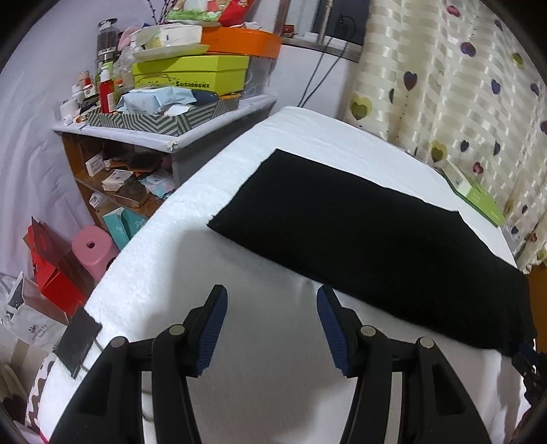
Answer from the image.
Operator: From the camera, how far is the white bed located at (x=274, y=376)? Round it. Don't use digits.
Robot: four inches
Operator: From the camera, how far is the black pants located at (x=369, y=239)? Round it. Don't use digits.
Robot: seven inches
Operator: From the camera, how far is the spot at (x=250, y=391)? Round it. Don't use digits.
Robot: four inches
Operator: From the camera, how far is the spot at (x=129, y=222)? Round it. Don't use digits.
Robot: twenty-four inches
